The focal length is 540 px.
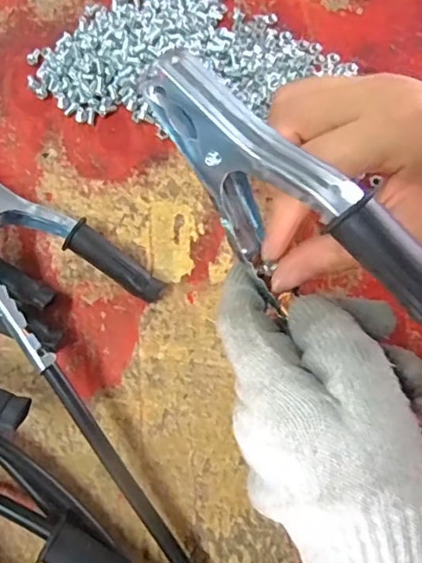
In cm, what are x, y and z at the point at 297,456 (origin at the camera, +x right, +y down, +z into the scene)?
(3.1, 6.4, 21.0)

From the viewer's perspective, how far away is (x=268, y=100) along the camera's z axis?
33.7 cm

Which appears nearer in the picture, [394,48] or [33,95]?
[33,95]

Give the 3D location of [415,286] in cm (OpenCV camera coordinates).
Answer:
(6.7, 0.1, 19.1)

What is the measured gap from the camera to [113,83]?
33.0cm

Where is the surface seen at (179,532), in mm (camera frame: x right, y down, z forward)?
(-18, 132, 295)

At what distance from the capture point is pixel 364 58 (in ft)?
1.214

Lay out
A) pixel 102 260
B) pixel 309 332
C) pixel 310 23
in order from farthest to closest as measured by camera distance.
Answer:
1. pixel 310 23
2. pixel 102 260
3. pixel 309 332

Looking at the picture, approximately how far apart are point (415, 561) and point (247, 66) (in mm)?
277

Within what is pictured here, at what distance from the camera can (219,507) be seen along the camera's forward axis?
30.0cm

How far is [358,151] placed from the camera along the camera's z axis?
0.206 meters

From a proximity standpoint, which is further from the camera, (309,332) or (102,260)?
(102,260)

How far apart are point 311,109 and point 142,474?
0.206 meters

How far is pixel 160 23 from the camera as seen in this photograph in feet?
1.106

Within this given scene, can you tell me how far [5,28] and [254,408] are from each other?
0.295 m

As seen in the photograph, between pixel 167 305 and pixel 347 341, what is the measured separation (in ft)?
0.414

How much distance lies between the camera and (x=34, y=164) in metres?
0.323

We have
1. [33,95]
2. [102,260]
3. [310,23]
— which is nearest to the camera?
[102,260]

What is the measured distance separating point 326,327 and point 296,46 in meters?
0.219

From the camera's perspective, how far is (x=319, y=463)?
20.6 centimetres

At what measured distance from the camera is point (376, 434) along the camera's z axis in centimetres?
20.6

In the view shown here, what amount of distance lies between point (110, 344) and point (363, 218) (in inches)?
6.74
